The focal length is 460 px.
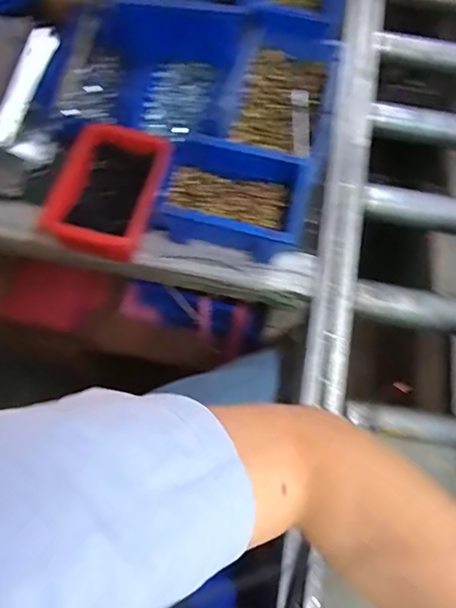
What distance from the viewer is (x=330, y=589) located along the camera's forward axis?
1.388 ft

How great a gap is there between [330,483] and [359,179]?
47.0cm

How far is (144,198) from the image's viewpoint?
1.586 ft

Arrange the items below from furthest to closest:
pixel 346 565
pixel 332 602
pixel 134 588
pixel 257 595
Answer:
pixel 257 595, pixel 332 602, pixel 346 565, pixel 134 588

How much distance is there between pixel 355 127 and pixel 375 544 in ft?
1.843

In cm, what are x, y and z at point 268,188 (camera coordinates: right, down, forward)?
(4.6, -13.1, 51.4)

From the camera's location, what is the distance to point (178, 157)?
51.8cm

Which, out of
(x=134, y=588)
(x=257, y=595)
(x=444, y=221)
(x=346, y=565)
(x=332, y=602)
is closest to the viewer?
(x=134, y=588)

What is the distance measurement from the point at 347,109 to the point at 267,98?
150mm

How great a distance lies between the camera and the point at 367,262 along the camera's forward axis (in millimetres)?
1043

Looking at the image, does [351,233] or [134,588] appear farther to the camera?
[351,233]

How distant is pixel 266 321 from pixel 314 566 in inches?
11.17

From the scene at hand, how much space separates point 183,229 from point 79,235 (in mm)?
112

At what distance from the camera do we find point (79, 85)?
0.550m

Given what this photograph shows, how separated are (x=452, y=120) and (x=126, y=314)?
0.597m

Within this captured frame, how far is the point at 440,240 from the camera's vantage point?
0.811 meters

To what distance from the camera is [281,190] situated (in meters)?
0.510

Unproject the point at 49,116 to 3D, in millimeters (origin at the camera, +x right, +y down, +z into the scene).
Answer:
(-211, -222, 540)

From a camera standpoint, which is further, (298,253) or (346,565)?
(298,253)

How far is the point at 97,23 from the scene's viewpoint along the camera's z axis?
536 millimetres

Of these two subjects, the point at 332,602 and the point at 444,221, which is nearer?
the point at 332,602

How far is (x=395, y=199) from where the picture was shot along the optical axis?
0.615 meters

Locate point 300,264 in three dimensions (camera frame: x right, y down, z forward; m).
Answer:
(0.082, -0.045, 0.518)
